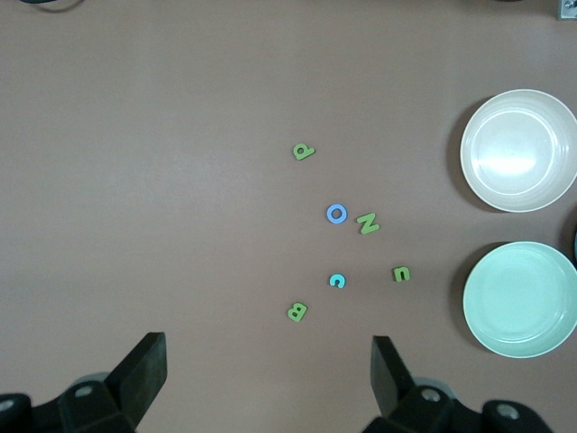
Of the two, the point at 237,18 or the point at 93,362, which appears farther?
the point at 93,362

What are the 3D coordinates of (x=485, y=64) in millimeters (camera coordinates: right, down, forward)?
(325, -261, 580)

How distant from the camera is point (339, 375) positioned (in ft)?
2.014

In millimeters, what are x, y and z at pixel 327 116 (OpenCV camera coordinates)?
(61, -174, 588)

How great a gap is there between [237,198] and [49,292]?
1.227ft

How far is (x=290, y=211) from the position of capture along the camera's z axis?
598mm

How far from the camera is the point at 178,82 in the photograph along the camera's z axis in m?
0.588

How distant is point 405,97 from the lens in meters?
0.585

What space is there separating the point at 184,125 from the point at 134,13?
0.204 m

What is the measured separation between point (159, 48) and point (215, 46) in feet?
0.311

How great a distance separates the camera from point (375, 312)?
1.990ft

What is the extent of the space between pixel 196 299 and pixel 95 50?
457 mm

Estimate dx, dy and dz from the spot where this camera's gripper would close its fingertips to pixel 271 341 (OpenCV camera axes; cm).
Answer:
(-2.4, 15.0, 44.7)

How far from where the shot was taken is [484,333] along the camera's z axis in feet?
1.947

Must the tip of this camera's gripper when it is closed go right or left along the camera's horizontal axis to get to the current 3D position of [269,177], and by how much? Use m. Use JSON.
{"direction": "left", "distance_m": 0.027}

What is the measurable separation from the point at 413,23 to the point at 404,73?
84 mm

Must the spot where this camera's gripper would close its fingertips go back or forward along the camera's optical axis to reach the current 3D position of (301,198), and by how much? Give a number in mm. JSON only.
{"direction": "forward", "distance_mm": 432}

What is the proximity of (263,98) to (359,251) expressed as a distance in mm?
305

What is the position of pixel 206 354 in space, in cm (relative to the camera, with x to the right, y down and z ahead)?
(-15.1, 23.6, 61.4)

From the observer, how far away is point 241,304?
609mm

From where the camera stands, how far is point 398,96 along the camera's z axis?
0.585 metres

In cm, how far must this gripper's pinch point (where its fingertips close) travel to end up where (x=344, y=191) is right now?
45.6

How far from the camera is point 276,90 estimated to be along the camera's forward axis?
0.587 m
